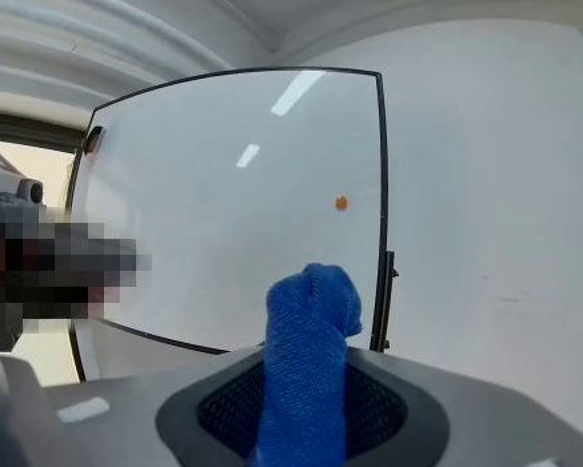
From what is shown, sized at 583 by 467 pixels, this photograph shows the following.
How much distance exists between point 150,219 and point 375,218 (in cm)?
69.3

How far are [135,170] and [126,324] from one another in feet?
1.822

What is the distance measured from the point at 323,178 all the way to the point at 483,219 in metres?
0.704

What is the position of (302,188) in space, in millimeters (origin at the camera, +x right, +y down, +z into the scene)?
(29, -123, 546)

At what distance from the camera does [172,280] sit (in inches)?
22.42

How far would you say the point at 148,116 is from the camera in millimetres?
620

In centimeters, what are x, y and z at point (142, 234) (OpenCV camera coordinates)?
(-49.6, -0.3, 59.1)

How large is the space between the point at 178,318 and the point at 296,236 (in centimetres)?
45.3

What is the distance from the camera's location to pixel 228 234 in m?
0.560

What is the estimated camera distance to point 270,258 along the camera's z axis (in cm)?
54.3

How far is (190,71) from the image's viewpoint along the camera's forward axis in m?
0.850

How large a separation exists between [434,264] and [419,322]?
0.224m

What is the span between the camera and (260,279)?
0.542m

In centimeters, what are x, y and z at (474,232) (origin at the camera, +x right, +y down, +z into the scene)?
(73.9, -1.3, 63.9)

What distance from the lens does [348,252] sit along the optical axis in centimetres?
52.2

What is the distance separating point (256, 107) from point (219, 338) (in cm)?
71.6

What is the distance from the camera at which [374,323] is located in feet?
1.632

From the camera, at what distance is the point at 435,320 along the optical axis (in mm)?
621
